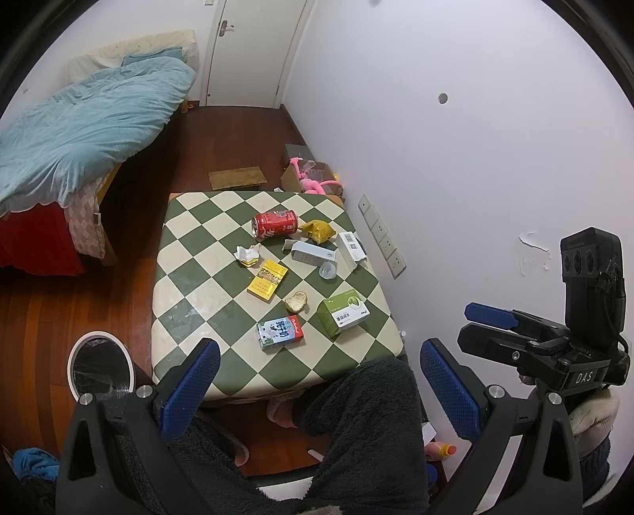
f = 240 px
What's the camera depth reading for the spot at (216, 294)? It's about 0.499 m away.
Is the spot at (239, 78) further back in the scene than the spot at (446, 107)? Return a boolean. true
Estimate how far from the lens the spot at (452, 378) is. The depth is 0.075 m.
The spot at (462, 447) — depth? Its depth is about 0.664 m.
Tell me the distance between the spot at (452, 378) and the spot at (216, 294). Close to 0.507 m.
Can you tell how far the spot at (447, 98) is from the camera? I'd say 0.620 m.
